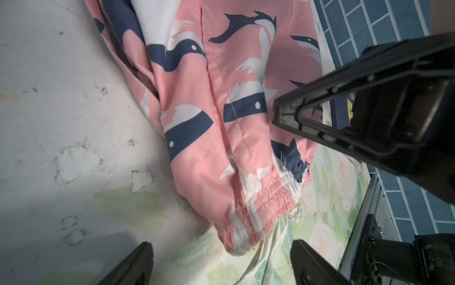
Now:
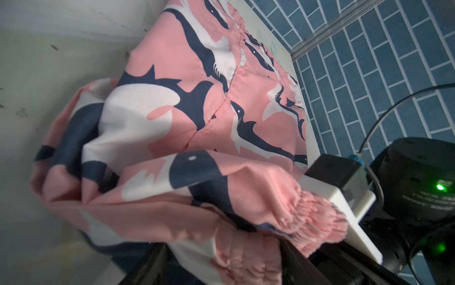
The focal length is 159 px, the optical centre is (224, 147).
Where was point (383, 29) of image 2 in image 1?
out of view
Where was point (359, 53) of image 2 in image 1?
out of view
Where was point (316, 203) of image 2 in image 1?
moved
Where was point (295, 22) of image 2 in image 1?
out of view
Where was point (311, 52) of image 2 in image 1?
out of view
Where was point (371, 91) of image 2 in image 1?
out of view
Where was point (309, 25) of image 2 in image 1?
out of view
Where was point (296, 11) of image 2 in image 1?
out of view
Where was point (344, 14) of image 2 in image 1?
out of view
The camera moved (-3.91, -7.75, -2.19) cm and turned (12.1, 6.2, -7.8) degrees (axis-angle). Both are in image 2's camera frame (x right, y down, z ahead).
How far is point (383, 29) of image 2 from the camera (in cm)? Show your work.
Match in image 1: out of view, so can't triangulate
Depth by eye ≈ 48.7 cm
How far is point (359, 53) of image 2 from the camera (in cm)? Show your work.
Match in image 1: out of view, so can't triangulate
Depth by eye ≈ 52.6 cm
